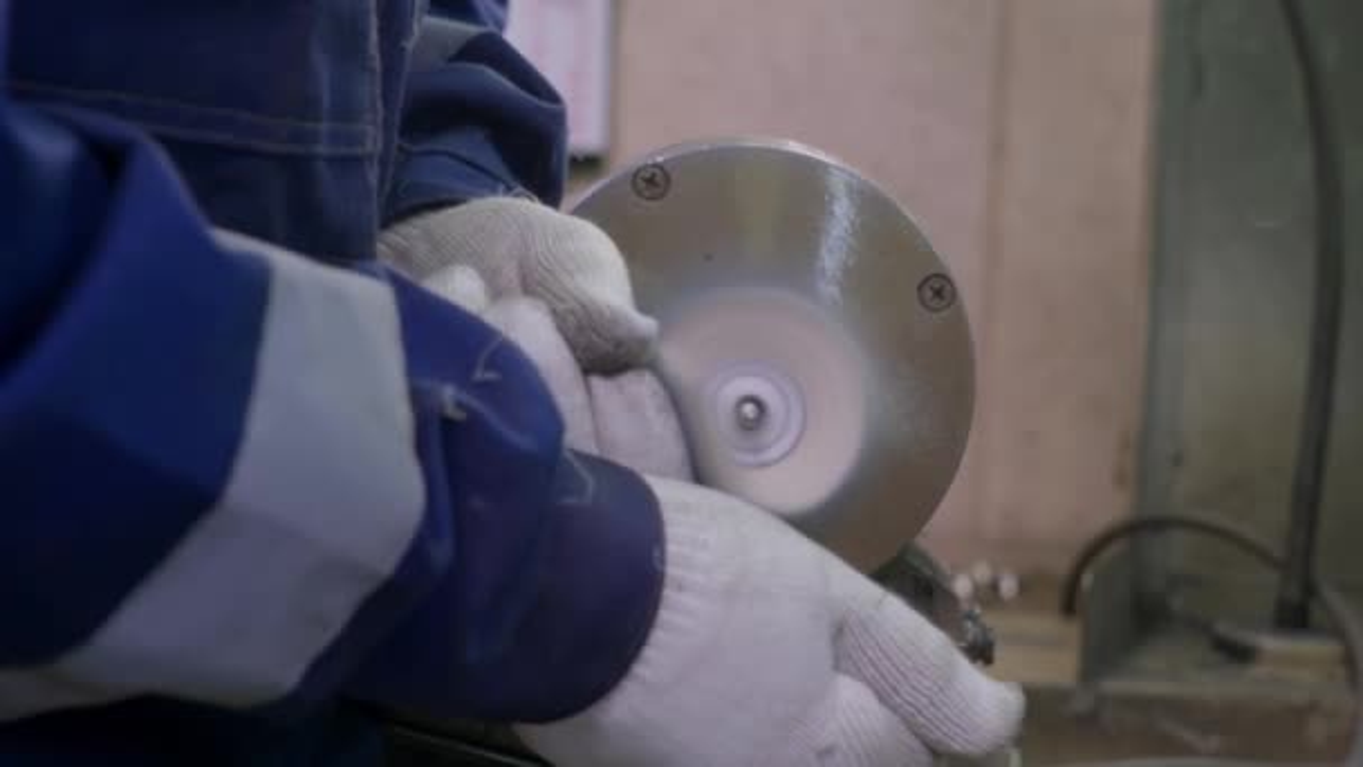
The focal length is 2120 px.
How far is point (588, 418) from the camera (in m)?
0.88
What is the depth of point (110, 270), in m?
0.66
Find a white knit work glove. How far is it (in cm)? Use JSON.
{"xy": [534, 272], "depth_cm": 91.2}
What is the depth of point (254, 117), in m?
0.76
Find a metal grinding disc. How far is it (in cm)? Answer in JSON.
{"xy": [799, 337], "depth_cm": 93.1}
